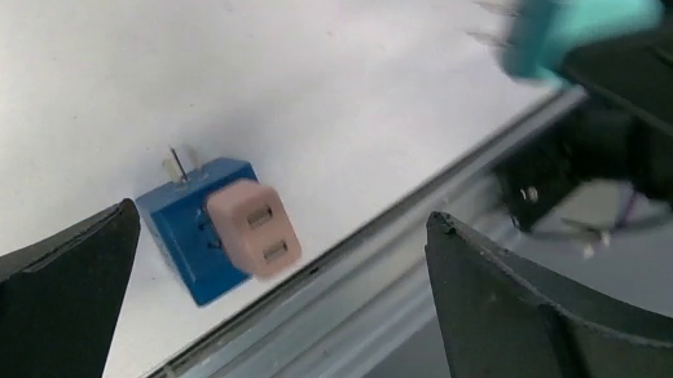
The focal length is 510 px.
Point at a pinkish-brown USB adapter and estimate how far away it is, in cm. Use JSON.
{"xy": [247, 214], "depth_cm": 22.4}
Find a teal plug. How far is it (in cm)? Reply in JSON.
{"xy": [564, 12], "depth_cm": 18.4}
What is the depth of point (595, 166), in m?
0.432
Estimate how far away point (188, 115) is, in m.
0.314
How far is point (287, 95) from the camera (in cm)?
34.4
